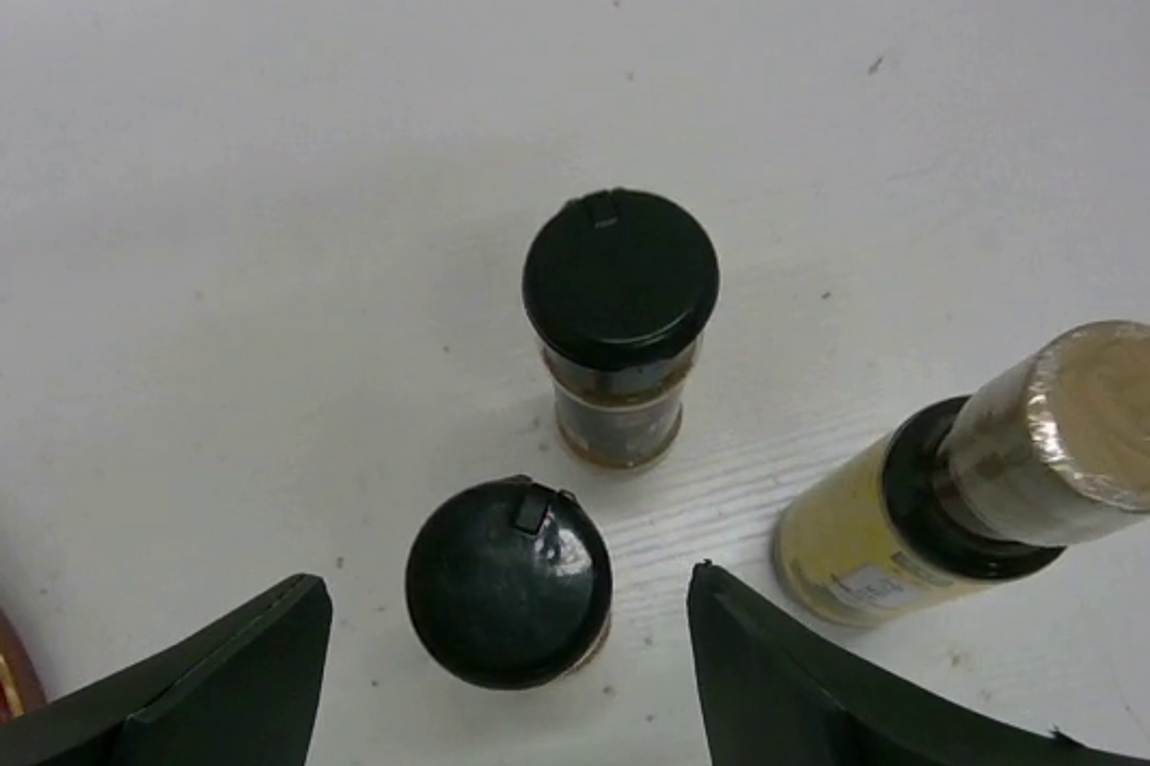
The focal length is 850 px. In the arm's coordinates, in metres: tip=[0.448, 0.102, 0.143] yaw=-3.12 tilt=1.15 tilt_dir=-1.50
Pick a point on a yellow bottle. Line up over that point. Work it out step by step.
Yellow bottle: pixel (984, 484)
Where the gripper would land: (518, 601)
Gap right in the image ≈ 0.077 m
Gap up in the image ≈ 0.012 m
Image right, in the arm's axes = (cos(yaw), sin(yaw)) = (cos(-3.12), sin(-3.12)) = (-1.000, -0.022)
Image up, in the arm's axes = (-sin(yaw), cos(yaw)) = (0.022, -1.000)
Move = gap right · image right + gap up · image up = 0.077 · (-1.000, -0.022) + 0.012 · (0.022, -1.000) = (-0.077, -0.014) m
Goal = tip + move = (0.448, 0.102) + (-0.077, -0.014) = (0.371, 0.088) m
Length of the move = √((-0.077)² + (-0.014)²) = 0.078 m
Lined up to begin with (within 0.02 m)? 0.078 ≥ 0.02, so no
